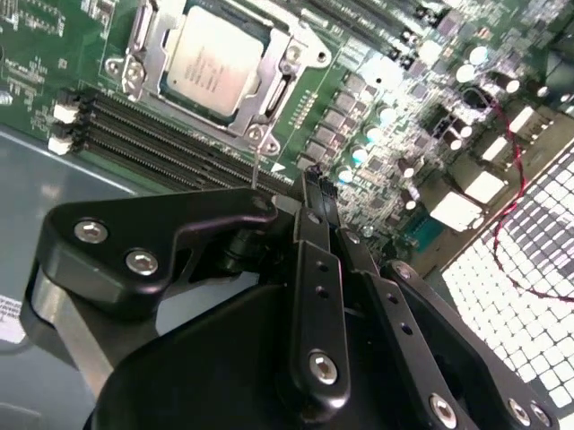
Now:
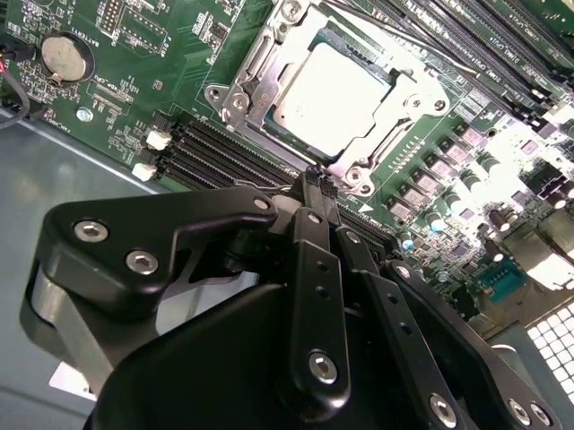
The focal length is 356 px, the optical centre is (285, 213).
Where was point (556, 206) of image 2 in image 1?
[452, 147]
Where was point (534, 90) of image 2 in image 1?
[405, 33]
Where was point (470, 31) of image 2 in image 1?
out of view
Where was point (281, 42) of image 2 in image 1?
[157, 9]
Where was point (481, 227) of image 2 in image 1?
[392, 177]
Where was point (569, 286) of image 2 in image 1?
[474, 225]
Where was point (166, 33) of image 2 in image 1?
[59, 13]
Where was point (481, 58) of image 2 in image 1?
[350, 7]
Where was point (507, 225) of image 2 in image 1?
[410, 170]
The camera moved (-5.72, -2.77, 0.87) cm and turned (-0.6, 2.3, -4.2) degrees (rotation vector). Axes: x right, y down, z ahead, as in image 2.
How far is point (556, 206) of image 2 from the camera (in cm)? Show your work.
Same point in image 1: (452, 147)
Lens distortion: small
With the camera's turn undone = (452, 147) rotated by (0.6, -2.3, 4.2) degrees = (440, 156)
Parallax in x = 440 - 556 = -116 px
Pixels from centre = 440 - 285 = 155 px
Depth = (focal length * move right - pixels from centre * move ahead) / parallax = (356 * (-5.72) - 155 * 0.87) / (-116) = (-2036.32 - 134.85) / (-116) = -2171.17 / (-116) = 18.7 cm
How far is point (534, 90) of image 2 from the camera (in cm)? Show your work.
Same point in image 1: (405, 33)
Lens distortion: small
With the camera's turn undone = (405, 33) rotated by (0.6, -2.3, 4.2) degrees = (403, 39)
Parallax in x = 403 - 534 = -131 px
Pixels from centre = 403 - 285 = 118 px
Depth = (focal length * move right - pixels from centre * move ahead) / parallax = (356 * (-5.72) - 118 * 0.87) / (-131) = (-2036.32 - 102.66) / (-131) = -2138.98 / (-131) = 16.3 cm
